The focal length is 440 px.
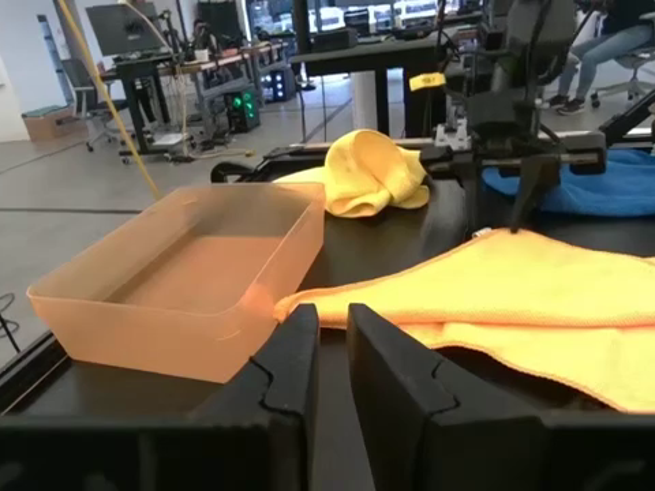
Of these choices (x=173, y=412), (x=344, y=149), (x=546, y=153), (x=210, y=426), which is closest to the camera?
(x=210, y=426)

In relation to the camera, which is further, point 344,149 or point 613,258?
point 344,149

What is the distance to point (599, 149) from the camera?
1.425 feet

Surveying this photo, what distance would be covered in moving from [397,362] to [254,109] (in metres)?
5.33

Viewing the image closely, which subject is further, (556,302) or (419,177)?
(419,177)

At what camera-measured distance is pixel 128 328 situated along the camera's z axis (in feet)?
0.99

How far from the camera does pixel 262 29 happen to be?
5.08m

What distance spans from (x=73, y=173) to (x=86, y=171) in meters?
0.13

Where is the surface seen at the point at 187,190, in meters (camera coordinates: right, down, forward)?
(-0.170, -0.067, 0.524)

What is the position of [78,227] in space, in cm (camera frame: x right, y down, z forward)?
(-176.7, -13.1, 299.4)

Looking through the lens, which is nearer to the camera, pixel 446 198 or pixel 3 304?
pixel 446 198

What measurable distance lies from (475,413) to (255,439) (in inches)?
1.39

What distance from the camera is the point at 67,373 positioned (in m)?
0.34

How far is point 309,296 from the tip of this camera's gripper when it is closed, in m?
0.27

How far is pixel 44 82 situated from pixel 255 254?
265.57 inches

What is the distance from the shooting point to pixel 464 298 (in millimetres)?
354

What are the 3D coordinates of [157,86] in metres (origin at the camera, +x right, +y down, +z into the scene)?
(-1.747, -1.632, 4.412)

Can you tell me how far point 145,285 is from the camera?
0.44 m

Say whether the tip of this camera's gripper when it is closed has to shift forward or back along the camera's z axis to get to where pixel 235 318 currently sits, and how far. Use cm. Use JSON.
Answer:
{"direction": "forward", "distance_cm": 17.9}

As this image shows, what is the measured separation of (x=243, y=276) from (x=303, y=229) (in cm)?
8.3

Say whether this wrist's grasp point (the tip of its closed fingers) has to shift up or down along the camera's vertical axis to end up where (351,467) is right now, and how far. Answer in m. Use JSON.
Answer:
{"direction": "down", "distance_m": 0.101}

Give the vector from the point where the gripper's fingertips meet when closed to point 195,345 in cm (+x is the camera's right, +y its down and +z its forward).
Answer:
(-9.3, 4.9, 19.0)

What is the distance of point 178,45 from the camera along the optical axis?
412.1cm

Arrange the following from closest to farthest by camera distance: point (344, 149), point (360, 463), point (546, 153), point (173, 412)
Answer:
point (360, 463)
point (173, 412)
point (546, 153)
point (344, 149)

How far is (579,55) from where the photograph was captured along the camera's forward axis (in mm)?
3600

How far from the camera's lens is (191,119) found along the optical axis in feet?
16.16

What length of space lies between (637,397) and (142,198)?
11.758 ft
